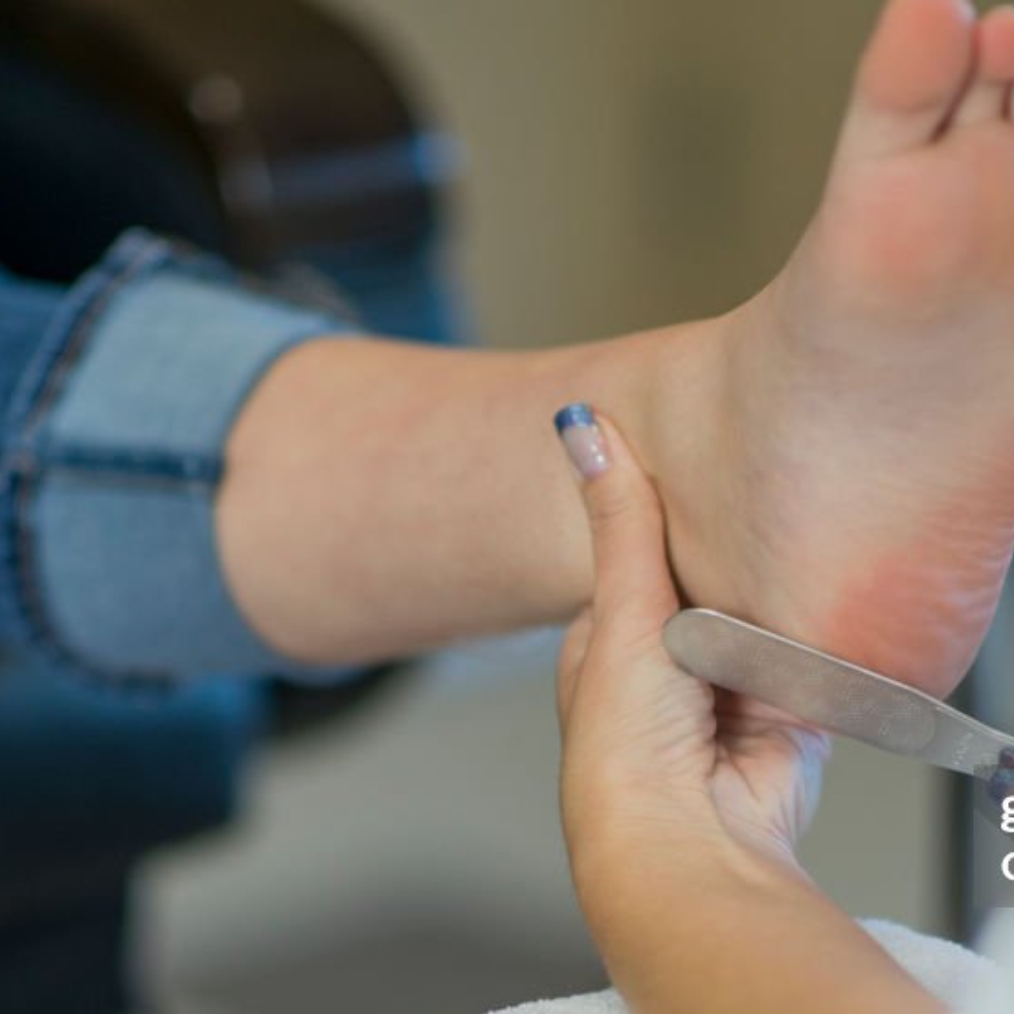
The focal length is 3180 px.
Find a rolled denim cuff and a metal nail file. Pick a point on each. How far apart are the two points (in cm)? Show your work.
Rolled denim cuff: pixel (147, 469), depth ≈ 112.4 cm
Metal nail file: pixel (838, 693), depth ≈ 95.6 cm
Gap in the image plane ≈ 25.3 cm
Depth gap = 112.4 - 95.6 = 16.8 cm
Total distance = √(gap in the image plane² + depth gap²) = √(25.3² + 16.8²) = 30.4 cm
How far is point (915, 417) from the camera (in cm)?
94.3
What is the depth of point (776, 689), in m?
0.959
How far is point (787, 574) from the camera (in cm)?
96.3
